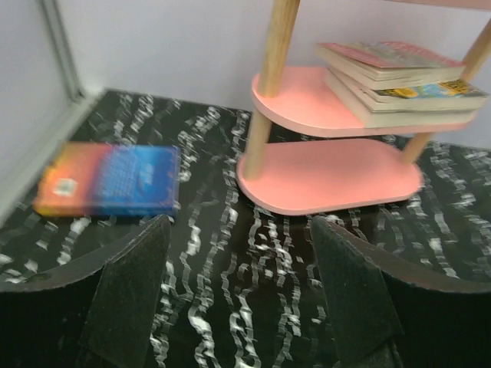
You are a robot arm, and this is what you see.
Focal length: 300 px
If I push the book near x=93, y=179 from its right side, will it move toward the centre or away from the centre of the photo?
Away from the centre
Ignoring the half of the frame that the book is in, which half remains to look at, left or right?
Right
